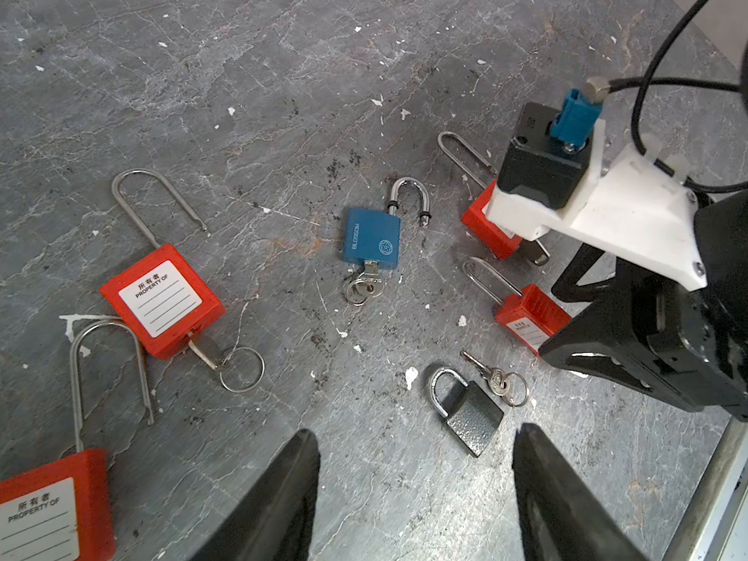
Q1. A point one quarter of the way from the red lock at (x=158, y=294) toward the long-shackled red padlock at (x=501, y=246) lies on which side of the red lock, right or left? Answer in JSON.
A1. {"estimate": "right"}

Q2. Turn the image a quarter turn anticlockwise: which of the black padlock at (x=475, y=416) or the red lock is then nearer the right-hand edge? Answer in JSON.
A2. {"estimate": "the black padlock"}

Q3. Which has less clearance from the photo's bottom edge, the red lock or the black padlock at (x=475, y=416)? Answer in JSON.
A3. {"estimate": "the black padlock"}

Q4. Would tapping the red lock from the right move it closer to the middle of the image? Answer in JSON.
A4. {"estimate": "no"}

